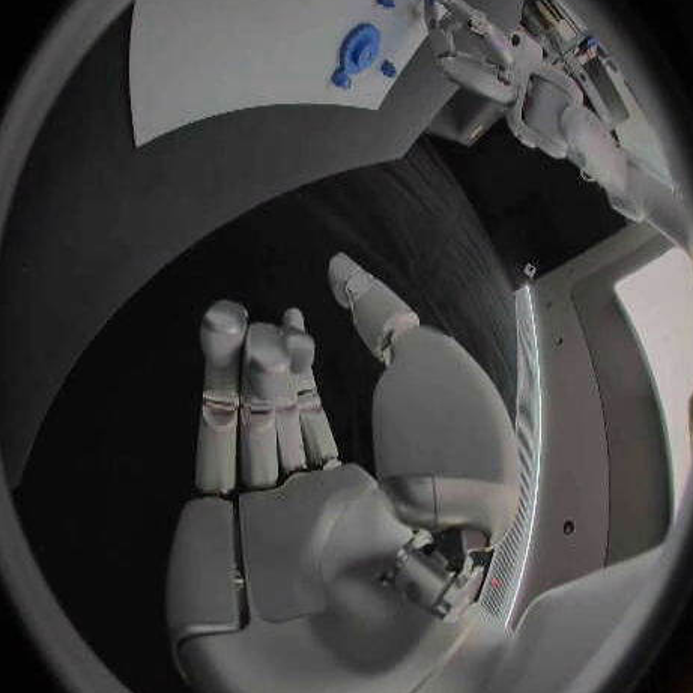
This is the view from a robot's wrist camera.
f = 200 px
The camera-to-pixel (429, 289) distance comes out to 1.16 meters.
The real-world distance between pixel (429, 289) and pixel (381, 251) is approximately 0.37 meters.
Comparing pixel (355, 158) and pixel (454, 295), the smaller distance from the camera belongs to pixel (355, 158).
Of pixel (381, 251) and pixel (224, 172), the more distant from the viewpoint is pixel (381, 251).
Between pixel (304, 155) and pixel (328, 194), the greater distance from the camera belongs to pixel (328, 194).
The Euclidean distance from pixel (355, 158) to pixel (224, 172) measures 0.36 meters.
